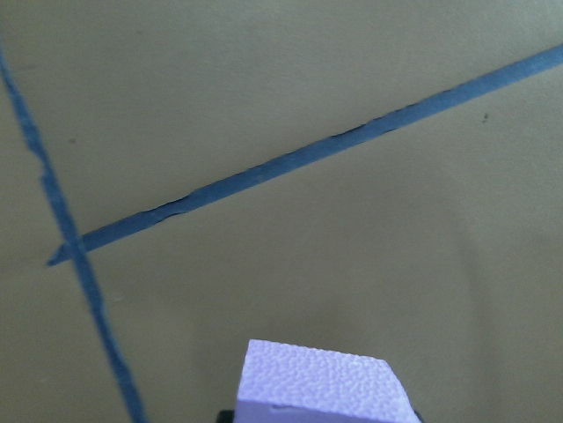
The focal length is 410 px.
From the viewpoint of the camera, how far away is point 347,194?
0.746ft

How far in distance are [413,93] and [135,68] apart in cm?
15.9

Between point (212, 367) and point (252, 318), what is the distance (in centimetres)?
3.5

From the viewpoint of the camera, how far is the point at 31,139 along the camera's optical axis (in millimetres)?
235

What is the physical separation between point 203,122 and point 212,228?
0.060 metres

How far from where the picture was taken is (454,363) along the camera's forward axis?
0.222 meters

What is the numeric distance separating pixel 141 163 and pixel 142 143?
0.038 ft

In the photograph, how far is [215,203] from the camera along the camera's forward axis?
230 millimetres

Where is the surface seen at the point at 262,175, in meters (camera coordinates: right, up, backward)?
(-0.011, 0.019, -0.230)

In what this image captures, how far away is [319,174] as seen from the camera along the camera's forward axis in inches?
9.00

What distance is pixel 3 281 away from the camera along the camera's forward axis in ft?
0.766

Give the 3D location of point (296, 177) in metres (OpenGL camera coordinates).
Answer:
(0.008, 0.018, -0.229)

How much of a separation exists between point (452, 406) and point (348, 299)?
0.081 m

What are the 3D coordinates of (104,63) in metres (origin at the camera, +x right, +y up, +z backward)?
(-0.103, 0.085, -0.235)

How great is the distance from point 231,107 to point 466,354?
18.9 cm

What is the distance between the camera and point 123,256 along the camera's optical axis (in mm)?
231

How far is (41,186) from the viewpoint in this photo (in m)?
0.234

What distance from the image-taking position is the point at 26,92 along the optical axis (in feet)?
0.775
